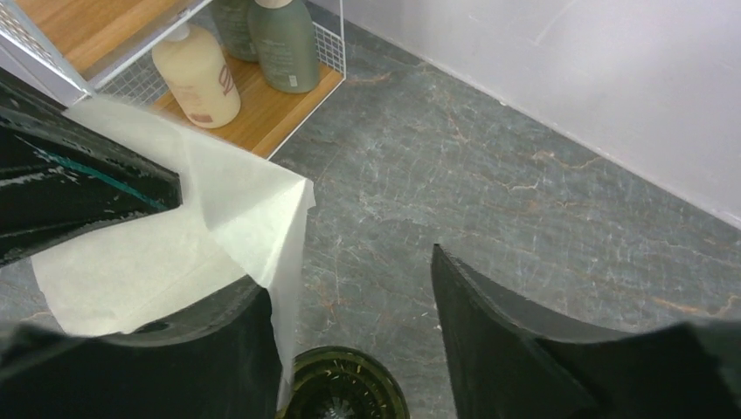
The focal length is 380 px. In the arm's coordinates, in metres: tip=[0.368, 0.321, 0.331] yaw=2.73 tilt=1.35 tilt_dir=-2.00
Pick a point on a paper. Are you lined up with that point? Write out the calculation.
Paper: pixel (129, 272)
Spot straight below the gripper: (354, 347)
Gap right in the image ~ -0.081 m
Gap up in the image ~ -0.011 m, ignoring height (the point only appears above the landing spot because of the viewpoint)
Image right, in the arm's axes = (cos(yaw), sin(yaw)) = (cos(2.73), sin(2.73)) = (-0.916, 0.400)
Image up, in the arm's axes = (-sin(yaw), cos(yaw)) = (-0.400, -0.916)
Move = gap right * image right + gap up * image up = -0.081 * (-0.916, 0.400) + (-0.011) * (-0.400, -0.916) = (0.079, -0.022) m
Goal = tip + move = (0.368, 0.321) + (0.079, -0.022) = (0.447, 0.299) m
Distance to move = sqrt(0.079**2 + (-0.022)**2) = 0.082 m
Lined up (within 0.02 m)? 0.082 >= 0.02, so no
